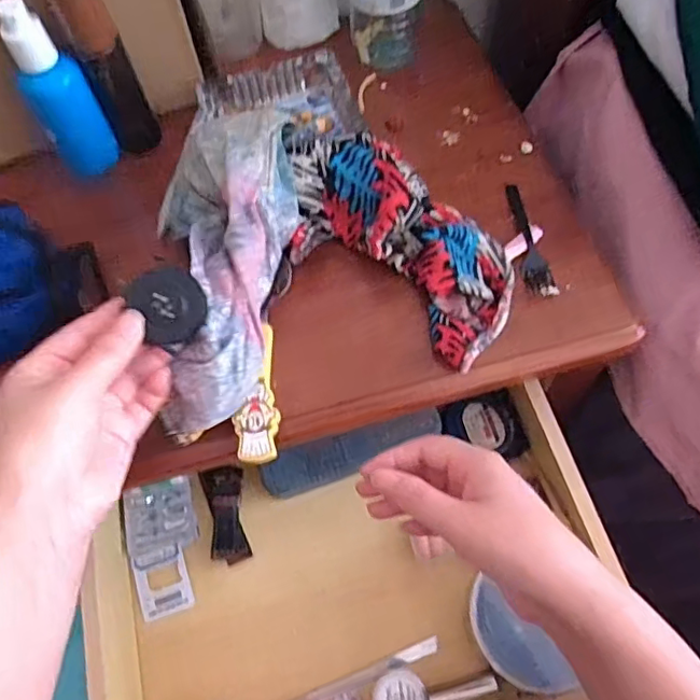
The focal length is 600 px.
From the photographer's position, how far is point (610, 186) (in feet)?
1.64

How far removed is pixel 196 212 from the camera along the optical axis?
43.7 centimetres

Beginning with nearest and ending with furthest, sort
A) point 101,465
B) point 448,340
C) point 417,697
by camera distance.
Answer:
point 101,465
point 448,340
point 417,697

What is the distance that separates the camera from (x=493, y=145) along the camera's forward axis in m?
0.49

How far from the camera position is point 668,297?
468 millimetres

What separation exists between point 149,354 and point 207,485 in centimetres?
20.1

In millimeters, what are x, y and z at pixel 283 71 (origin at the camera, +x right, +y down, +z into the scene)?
(-56, -235, 511)

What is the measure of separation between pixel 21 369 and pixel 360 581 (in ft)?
1.01

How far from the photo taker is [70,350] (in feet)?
1.08

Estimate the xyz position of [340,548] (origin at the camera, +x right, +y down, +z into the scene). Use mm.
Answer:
(-8, 165, 501)

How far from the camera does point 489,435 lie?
0.51m

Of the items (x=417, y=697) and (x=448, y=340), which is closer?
(x=448, y=340)

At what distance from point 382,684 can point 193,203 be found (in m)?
0.39

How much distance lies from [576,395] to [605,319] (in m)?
0.21

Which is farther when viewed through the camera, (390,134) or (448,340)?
(390,134)

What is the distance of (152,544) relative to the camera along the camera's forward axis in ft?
1.66

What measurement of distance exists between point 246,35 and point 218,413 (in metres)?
0.39

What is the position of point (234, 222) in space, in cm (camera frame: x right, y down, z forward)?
(-7.3, -8.1, 38.3)

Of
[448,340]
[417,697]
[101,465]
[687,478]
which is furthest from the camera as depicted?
[687,478]

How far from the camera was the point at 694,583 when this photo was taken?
547 millimetres

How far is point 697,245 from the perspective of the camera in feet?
1.50

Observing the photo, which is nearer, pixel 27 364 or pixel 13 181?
pixel 27 364

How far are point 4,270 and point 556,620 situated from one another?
394mm
